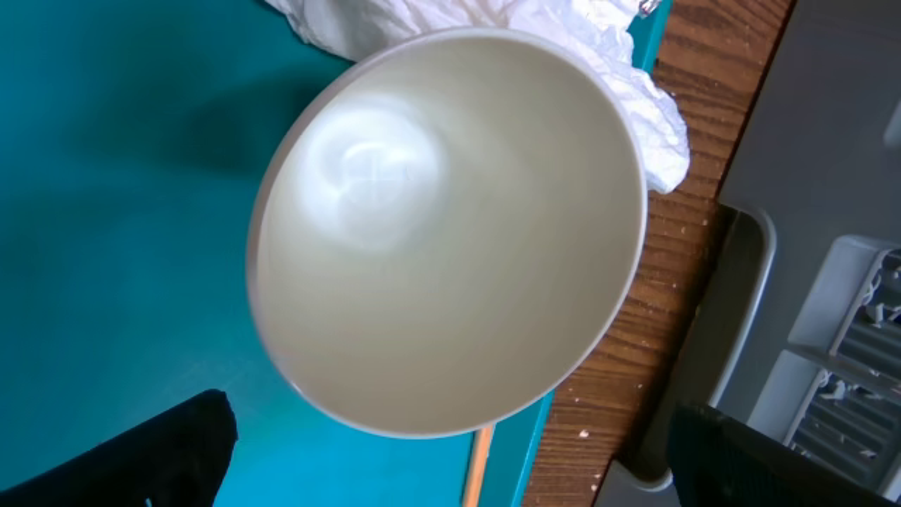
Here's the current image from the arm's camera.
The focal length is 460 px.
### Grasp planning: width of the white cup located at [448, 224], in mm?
73 mm

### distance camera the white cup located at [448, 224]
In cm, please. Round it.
About 13 cm from the camera.

